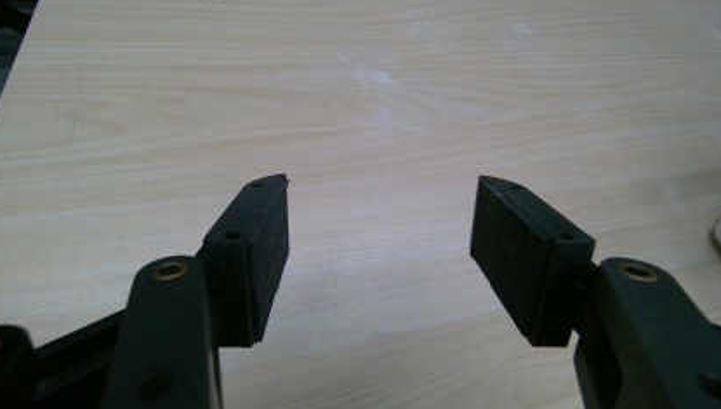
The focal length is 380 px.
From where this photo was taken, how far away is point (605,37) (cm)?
The distance between the lens and point (605,37) is 35.5 cm.
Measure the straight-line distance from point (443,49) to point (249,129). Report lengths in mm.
The real-world distance between point (443,49) and point (249,129) is approximately 171 mm.
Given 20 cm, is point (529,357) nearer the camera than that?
Yes
